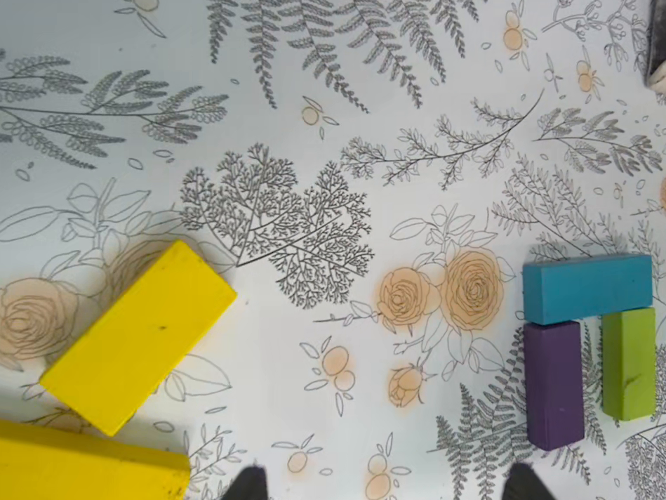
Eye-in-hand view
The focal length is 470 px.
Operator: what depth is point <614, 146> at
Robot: 27.5 centimeters, roughly.
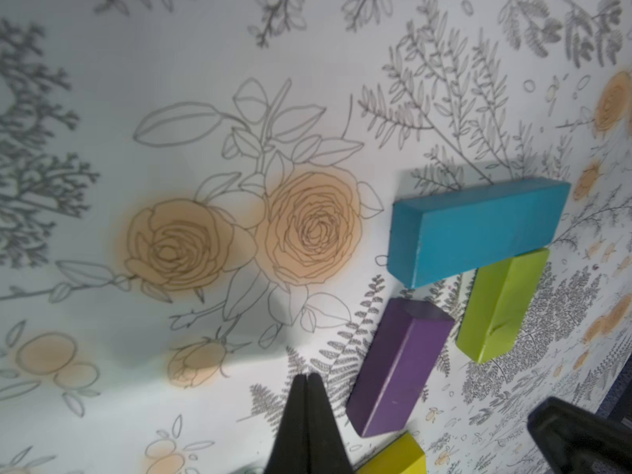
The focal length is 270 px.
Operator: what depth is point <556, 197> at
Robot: 12.4 centimeters, roughly.
